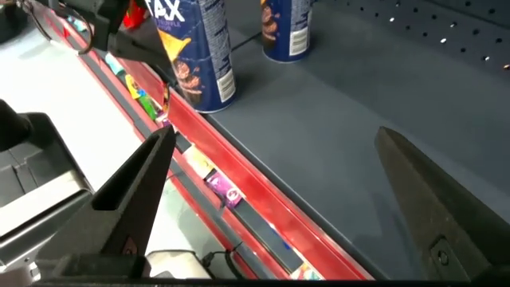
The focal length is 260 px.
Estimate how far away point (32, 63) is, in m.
1.797
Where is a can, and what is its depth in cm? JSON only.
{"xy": [285, 13], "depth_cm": 28.3}
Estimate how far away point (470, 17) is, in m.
0.294
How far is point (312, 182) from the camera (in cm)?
23.9
